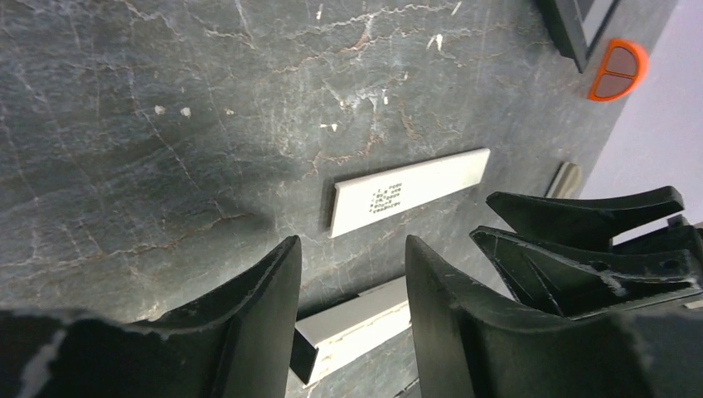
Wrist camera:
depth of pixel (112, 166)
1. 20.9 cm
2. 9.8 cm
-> 2
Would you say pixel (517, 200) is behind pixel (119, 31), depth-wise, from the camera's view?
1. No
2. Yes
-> 2
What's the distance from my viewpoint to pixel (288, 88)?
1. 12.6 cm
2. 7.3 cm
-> 1
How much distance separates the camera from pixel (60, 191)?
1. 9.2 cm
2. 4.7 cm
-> 1
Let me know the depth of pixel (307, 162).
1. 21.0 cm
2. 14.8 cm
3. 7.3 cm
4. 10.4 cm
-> 2
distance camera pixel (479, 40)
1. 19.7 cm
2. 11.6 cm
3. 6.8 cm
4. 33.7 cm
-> 1
